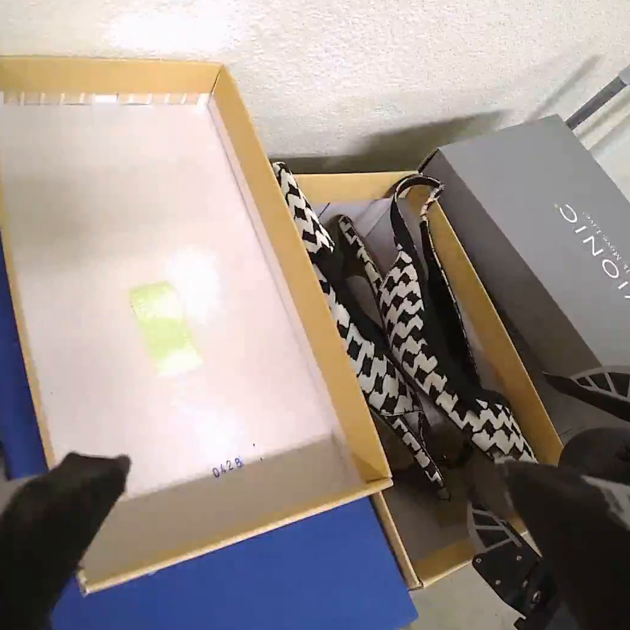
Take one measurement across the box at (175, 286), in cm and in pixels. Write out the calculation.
Physical size: about 15.6 cm
Opposite edges: (18, 330), (304, 251)
Size in pixels = sqrt((304 - 18)^2 + (330 - 251)^2) = 297 px
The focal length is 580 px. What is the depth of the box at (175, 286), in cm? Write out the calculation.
Distance = focal length * physical size / size in pixels = 580 * 15.6 / 297 = 30.5 cm
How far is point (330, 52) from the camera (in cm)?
41.6
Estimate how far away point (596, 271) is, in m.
0.46
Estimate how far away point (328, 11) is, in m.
0.38
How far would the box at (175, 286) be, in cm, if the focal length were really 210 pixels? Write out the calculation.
Distance = focal length * physical size / size in pixels = 210 * 15.6 / 297 = 11.0 cm
